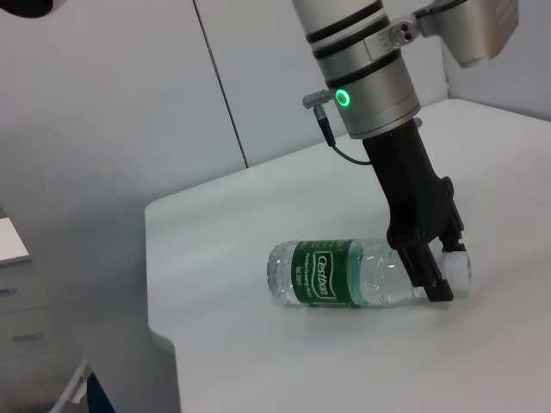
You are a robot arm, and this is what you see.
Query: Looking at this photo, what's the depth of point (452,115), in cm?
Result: 87.8
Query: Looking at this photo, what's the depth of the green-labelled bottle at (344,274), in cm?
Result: 44.8
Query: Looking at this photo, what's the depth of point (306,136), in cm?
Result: 93.3
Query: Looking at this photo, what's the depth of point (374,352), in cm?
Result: 41.5
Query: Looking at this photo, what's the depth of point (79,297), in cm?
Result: 92.3
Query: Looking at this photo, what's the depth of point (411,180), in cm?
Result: 39.3
